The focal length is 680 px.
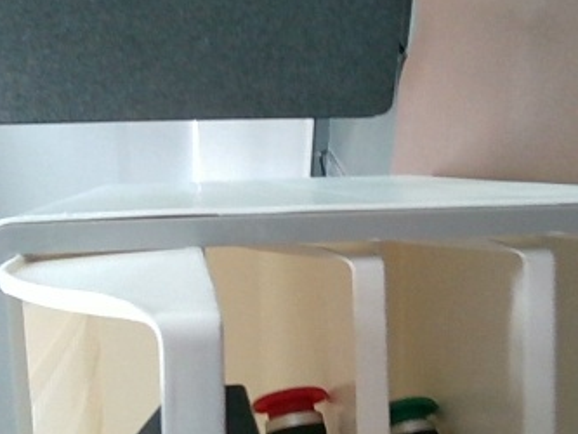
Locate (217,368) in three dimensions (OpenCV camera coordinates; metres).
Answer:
(-0.015, 0.032, 0.141)

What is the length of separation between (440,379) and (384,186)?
10.8cm

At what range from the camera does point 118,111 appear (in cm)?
266.9

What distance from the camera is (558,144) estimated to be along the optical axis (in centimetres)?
40.6

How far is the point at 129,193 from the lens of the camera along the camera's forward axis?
0.347m

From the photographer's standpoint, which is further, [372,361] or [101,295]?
[372,361]

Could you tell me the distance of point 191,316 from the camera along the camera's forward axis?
0.142 meters

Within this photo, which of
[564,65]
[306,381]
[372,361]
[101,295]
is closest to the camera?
[101,295]

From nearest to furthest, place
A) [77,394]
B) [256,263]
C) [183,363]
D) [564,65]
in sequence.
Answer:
[183,363] → [77,394] → [256,263] → [564,65]

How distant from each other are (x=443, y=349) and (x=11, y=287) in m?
0.233

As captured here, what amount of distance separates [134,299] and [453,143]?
0.445 metres

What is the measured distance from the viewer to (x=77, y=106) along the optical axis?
8.629 feet

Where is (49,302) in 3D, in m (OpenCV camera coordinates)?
(-0.065, 0.023, 0.180)

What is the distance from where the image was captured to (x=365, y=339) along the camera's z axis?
0.830 ft

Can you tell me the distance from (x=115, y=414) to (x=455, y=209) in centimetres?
19.6

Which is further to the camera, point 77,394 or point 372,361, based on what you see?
point 77,394

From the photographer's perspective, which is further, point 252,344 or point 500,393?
point 252,344

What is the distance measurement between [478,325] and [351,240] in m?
0.106

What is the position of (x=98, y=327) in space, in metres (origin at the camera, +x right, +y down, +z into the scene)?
(-0.092, 0.053, 0.319)

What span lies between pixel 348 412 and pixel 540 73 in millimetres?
261

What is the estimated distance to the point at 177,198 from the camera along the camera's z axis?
30.5 cm

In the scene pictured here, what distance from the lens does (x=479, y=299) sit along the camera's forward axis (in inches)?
11.92

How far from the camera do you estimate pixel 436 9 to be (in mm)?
582
